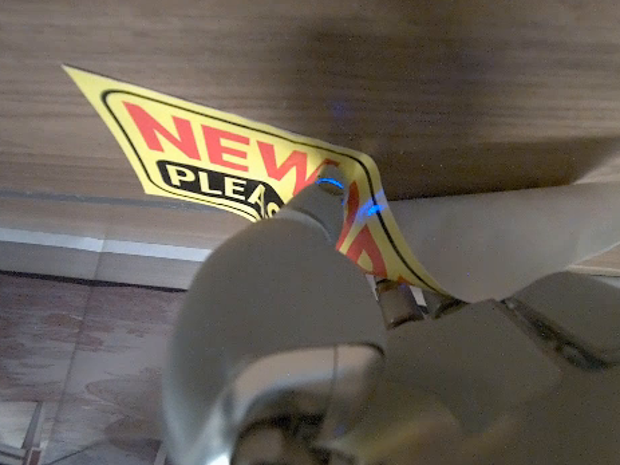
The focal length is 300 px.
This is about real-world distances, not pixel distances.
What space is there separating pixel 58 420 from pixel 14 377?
7.3 centimetres

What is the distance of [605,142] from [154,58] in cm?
15.7

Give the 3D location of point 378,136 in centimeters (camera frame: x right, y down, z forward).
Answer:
(2.8, -3.5, 11.8)

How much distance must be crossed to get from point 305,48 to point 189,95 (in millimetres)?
52

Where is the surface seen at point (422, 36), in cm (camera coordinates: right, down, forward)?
(2.9, -4.6, 7.5)

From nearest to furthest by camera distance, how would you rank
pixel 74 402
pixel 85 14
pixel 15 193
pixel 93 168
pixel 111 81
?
pixel 85 14
pixel 111 81
pixel 93 168
pixel 15 193
pixel 74 402

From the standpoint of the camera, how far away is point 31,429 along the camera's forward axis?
0.42 m

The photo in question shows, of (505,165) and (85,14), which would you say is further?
(505,165)

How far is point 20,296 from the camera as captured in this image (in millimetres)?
456

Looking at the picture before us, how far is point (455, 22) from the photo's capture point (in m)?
0.07

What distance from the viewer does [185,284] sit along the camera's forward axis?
0.44 metres

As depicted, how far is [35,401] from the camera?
42.5cm

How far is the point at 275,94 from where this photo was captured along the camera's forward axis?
0.354 ft

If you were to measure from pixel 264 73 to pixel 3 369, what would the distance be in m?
0.53

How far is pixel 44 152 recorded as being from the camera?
195 millimetres

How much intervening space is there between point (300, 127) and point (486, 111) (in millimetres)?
69

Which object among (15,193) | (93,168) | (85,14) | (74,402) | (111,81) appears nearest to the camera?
(85,14)

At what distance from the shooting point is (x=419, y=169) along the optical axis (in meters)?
0.14

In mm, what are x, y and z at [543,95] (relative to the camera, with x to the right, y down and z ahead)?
(72, -39, 83)

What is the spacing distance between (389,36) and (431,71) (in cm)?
1.7

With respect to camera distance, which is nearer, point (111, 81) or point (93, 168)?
point (111, 81)

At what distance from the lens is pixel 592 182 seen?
0.371ft

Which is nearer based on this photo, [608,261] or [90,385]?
[608,261]
